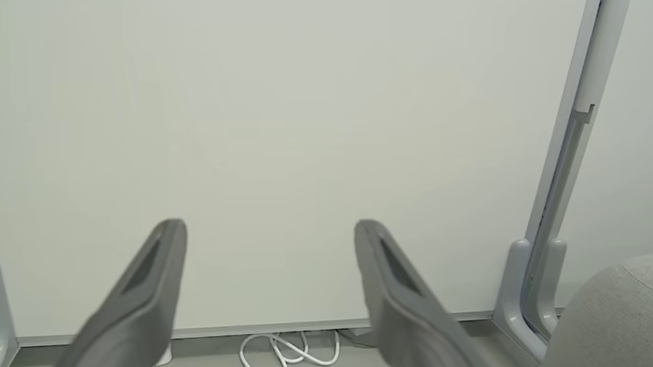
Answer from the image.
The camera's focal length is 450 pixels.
Prompt: Along the viewing direction, how far away is the spot at (322, 299)? In cm, please.
Response: 83 cm

Prompt: Which is the closer of the two, the spot at (96, 160) or the spot at (321, 351)?
Response: The spot at (96, 160)

Prompt: camera to the spot at (337, 330) longer than camera to the spot at (4, 53)? True or false?
Response: True

Prompt: Depth of the spot at (69, 219) from the viewer? In cm, please.
Response: 67 cm

Prompt: Between the spot at (321, 351) and the spot at (4, 53), what's the distance? In cm, please.
Response: 74 cm

Prompt: From where this photo was taken, how far away is the spot at (206, 59)? In cm, please.
Response: 64 cm

Prompt: How much distance lies between the spot at (206, 59) and the spot at (337, 330), point to point? In cm, please.
Response: 60 cm

Prompt: Roughly how far is the spot at (322, 299) from the spot at (69, 219) in the actual scene? In cm, please.
Response: 46 cm

